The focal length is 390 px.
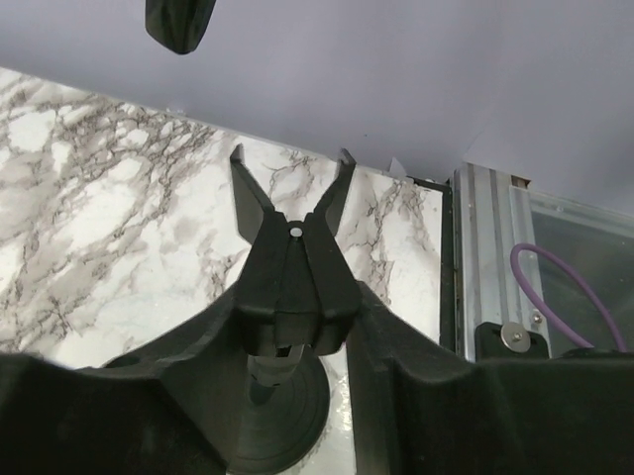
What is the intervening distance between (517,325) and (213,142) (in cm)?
36.3

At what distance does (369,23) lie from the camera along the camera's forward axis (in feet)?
1.171

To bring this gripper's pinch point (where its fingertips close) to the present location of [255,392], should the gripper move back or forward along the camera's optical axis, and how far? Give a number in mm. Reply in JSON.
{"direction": "forward", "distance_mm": 128}

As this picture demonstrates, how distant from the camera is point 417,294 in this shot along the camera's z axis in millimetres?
378

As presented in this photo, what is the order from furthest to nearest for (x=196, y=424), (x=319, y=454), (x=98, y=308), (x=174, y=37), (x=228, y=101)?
(x=228, y=101) → (x=98, y=308) → (x=319, y=454) → (x=174, y=37) → (x=196, y=424)

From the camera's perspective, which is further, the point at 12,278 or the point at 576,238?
the point at 576,238

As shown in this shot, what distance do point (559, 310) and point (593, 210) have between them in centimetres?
17.2

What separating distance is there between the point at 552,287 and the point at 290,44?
37.4cm

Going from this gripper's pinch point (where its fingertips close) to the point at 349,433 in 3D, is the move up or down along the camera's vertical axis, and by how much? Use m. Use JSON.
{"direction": "down", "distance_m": 0.131}

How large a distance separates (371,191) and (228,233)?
0.542 feet

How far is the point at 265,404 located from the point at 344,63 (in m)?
0.327

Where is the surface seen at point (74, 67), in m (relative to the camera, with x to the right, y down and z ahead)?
(-0.283, -0.202, 0.444)

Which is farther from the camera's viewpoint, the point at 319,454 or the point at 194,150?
the point at 194,150

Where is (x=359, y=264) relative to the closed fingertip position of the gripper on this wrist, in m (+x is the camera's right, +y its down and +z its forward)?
(0.045, 0.003, 0.232)

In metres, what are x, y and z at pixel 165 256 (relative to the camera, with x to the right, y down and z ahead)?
(-0.137, 0.013, 0.344)

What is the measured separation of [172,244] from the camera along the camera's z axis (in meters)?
0.351

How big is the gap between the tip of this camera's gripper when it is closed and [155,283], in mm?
226

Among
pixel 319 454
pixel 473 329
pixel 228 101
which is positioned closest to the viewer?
pixel 319 454

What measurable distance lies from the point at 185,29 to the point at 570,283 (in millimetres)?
446

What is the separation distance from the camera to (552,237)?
0.451 metres

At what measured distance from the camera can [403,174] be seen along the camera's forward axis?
49.9 centimetres

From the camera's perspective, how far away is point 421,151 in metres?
0.473

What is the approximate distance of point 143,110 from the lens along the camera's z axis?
1.391 feet

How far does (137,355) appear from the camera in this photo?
79 millimetres

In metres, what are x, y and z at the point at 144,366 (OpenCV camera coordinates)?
(-0.032, 0.023, 0.070)

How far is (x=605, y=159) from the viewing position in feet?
1.435

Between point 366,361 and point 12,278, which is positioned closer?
point 366,361
